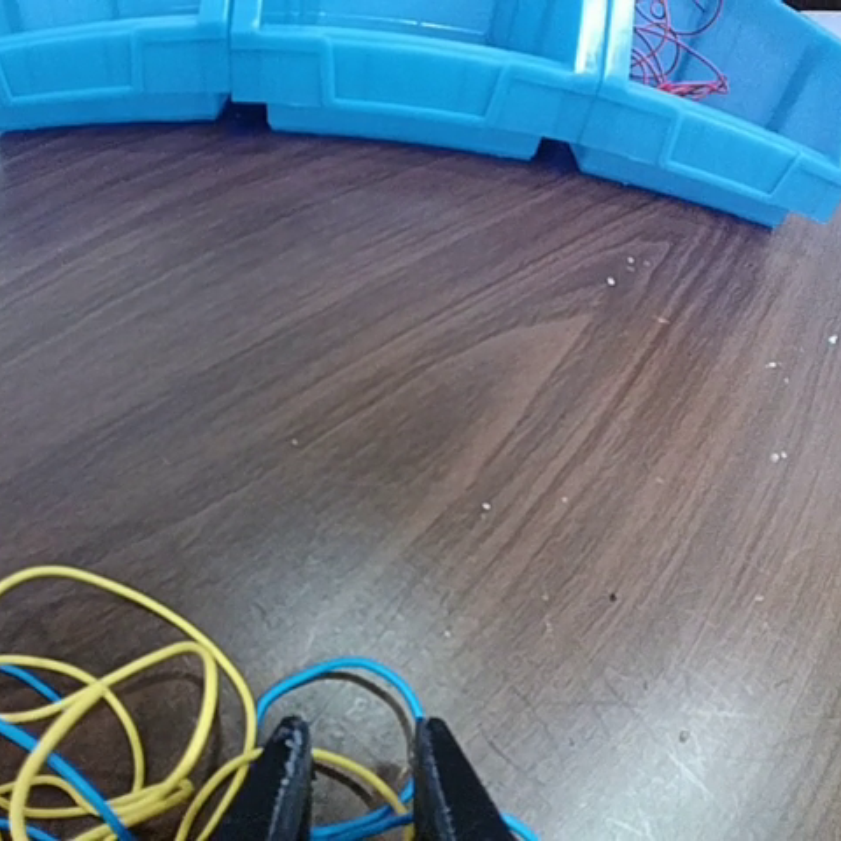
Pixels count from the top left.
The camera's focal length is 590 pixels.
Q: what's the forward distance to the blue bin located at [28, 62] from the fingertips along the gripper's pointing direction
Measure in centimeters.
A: 18.6cm
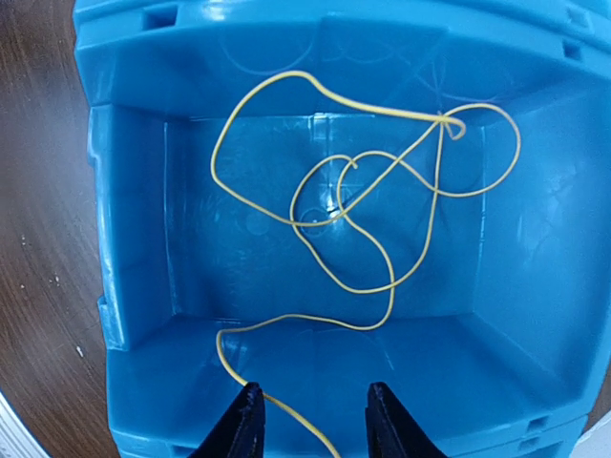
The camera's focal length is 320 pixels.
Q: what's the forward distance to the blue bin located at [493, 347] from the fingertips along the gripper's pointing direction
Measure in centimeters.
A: 4.9cm
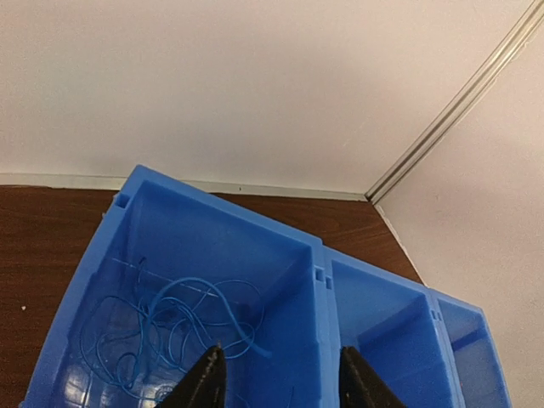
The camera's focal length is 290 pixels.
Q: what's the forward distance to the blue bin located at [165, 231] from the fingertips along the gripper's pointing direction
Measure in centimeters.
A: 11.6cm
